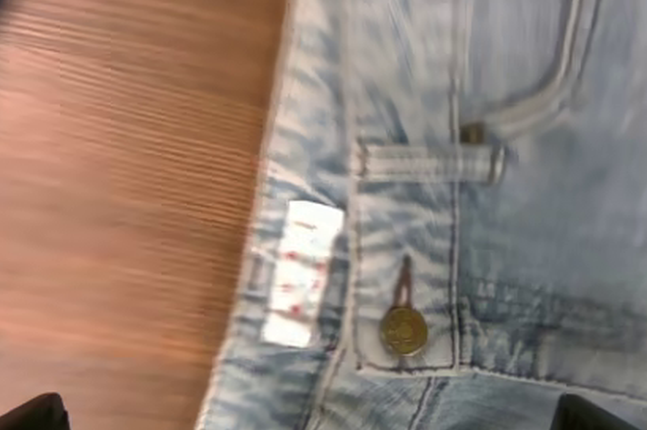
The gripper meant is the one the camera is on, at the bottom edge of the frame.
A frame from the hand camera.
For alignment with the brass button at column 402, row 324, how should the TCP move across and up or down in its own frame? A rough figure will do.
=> right: 3 centimeters and down: 4 centimeters
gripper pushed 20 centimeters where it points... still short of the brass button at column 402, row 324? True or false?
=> false
